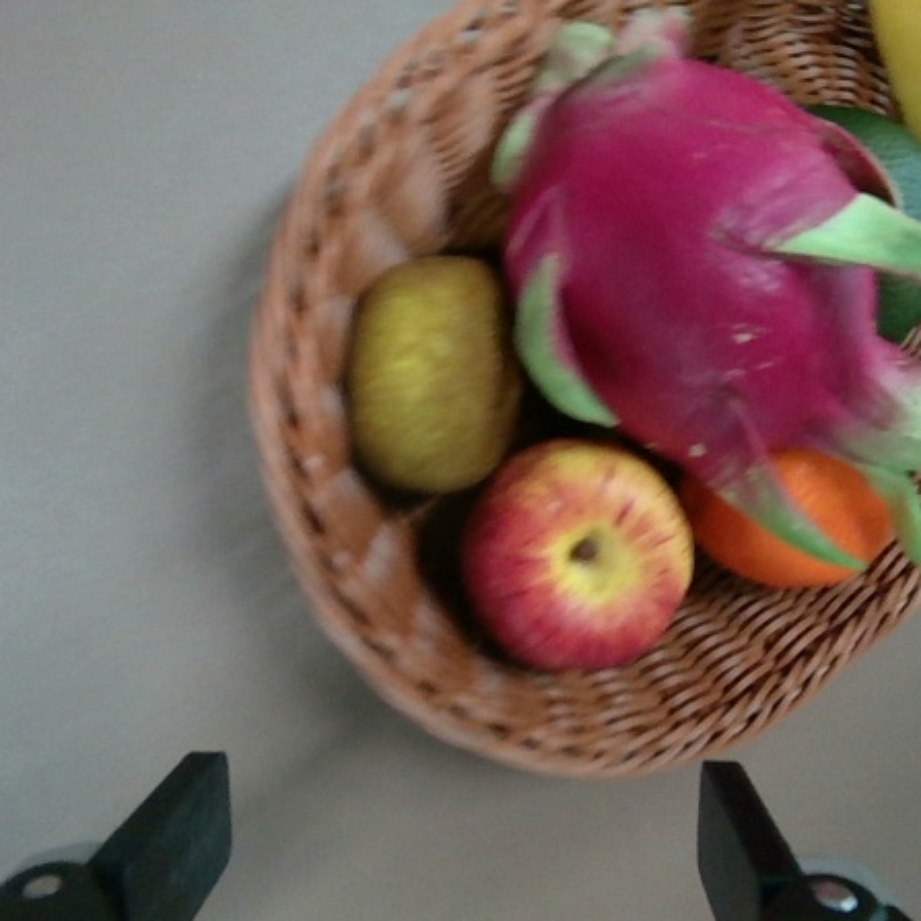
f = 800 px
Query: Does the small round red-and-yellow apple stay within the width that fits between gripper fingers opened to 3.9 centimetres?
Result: nope
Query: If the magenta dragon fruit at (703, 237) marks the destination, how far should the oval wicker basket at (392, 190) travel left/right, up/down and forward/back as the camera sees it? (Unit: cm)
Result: 8.0 centimetres right, then 2.3 centimetres down, then 2.8 centimetres back
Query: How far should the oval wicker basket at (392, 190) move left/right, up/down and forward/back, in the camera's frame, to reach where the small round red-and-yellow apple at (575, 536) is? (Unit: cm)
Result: 5.2 centimetres right, then 9.7 centimetres down, then 0.8 centimetres forward
